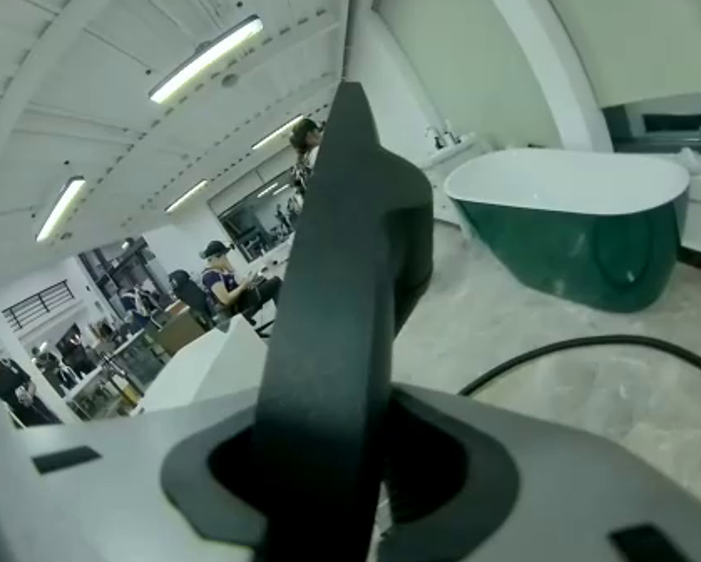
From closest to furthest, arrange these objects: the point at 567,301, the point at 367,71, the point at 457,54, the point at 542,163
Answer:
the point at 567,301 < the point at 542,163 < the point at 457,54 < the point at 367,71

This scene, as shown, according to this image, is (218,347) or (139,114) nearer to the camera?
(218,347)

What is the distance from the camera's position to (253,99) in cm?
316.7

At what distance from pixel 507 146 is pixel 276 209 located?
4.514 meters

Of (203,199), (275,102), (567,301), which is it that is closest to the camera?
(567,301)

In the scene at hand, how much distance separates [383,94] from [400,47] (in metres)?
0.808

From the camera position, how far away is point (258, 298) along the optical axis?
7.697 ft

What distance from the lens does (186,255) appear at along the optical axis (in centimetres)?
509.9

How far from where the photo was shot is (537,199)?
122.3 cm

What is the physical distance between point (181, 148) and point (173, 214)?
2.308 m

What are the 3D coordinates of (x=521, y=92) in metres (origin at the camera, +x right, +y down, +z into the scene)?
(1.164, -1.233, 1.229)

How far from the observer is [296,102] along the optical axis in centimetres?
379.3

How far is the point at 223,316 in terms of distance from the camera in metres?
2.162

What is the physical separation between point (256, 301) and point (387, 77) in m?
2.953

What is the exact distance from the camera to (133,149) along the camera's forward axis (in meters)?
2.362

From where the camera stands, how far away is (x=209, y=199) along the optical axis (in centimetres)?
494.9

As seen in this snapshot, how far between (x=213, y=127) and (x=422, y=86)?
315.2 cm

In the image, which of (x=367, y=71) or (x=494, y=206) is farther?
(x=367, y=71)

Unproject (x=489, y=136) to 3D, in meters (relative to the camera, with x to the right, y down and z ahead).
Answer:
(1.214, -1.226, 1.807)

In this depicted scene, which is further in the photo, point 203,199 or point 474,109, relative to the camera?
point 203,199

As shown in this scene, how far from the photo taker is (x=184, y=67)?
141.3cm

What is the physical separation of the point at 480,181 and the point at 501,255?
52.4 cm

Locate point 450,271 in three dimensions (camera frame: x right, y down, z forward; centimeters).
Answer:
(76.7, -6.2, 185.4)
